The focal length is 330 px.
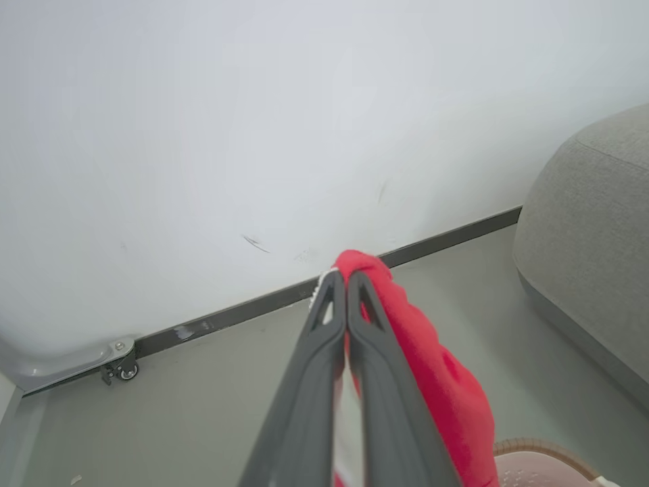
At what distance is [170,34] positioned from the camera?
1.537ft

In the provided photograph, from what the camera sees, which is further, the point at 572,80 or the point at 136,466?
the point at 572,80

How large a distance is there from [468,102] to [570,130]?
0.319m

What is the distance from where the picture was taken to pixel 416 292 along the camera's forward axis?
2.350ft

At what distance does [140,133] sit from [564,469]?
2.243 ft

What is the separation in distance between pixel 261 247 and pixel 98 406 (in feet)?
1.440

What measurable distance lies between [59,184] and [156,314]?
0.962 feet

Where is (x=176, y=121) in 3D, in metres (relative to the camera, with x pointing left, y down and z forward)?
(0.226, -0.187, 0.526)

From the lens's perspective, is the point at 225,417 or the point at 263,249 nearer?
the point at 225,417

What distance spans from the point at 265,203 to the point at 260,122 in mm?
146

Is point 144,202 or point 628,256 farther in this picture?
point 144,202

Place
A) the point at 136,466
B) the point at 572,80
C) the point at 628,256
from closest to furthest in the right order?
the point at 628,256 → the point at 136,466 → the point at 572,80

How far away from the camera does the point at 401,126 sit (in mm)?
622

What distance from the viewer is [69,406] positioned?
650 millimetres

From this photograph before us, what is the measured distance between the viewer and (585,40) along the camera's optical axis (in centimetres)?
61.3

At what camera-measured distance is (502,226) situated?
32.76 inches

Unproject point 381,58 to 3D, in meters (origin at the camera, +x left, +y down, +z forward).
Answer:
(-0.095, -0.308, 0.548)

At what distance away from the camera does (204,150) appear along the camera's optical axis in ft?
1.834

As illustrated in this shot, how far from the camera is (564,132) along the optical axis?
0.732 m

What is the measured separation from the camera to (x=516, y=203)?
80.9 cm

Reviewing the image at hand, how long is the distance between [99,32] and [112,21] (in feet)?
0.071

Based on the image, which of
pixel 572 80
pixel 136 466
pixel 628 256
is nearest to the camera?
pixel 628 256

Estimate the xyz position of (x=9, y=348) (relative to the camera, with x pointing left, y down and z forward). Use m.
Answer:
(0.574, 0.191, 0.609)
